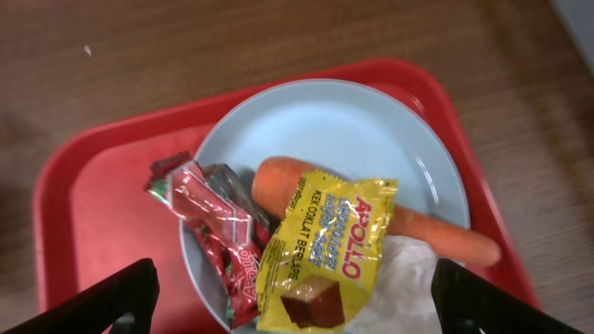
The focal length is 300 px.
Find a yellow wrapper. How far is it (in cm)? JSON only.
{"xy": [322, 251], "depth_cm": 13.9}
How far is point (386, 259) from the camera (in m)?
0.15
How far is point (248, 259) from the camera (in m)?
0.17
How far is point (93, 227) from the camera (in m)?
0.21
